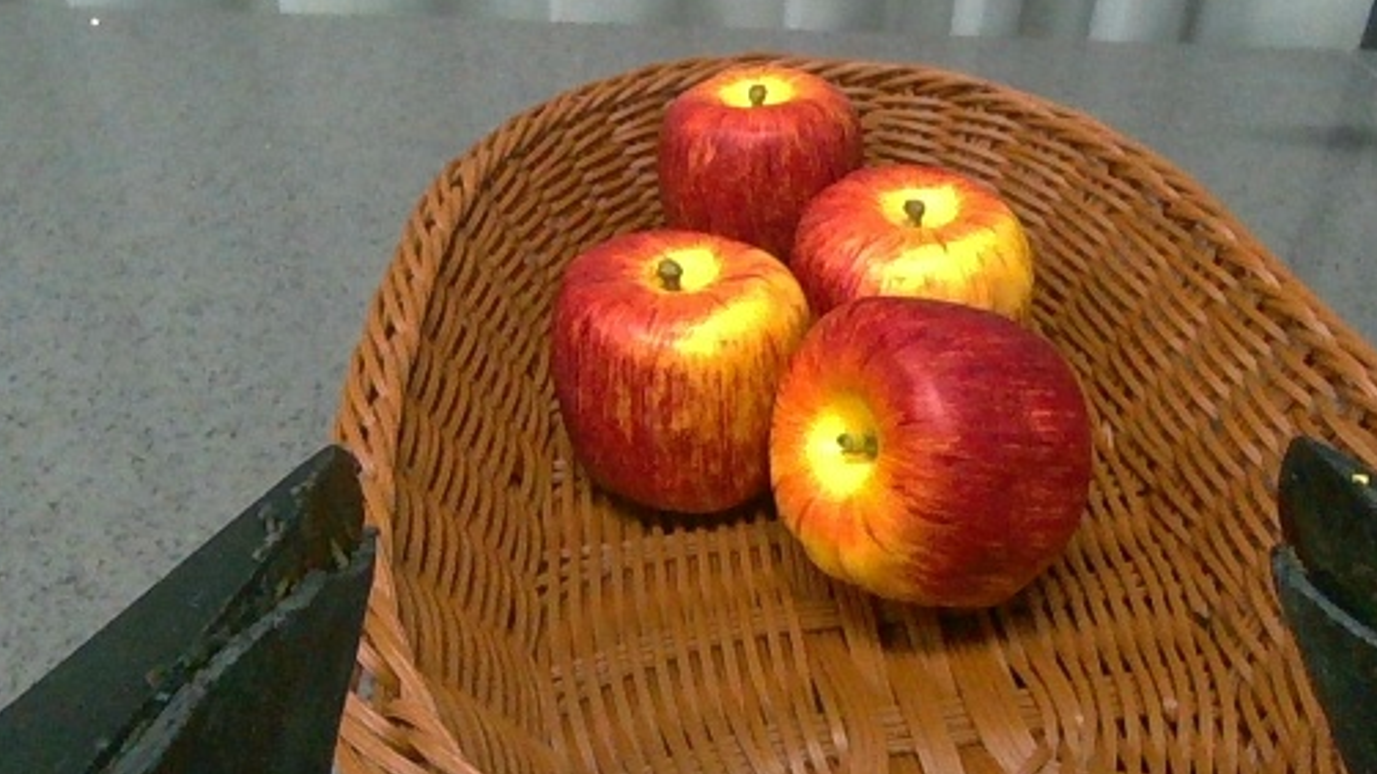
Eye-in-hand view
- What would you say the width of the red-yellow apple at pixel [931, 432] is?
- It's about 70mm across.
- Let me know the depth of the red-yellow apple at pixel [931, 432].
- Around 220mm.
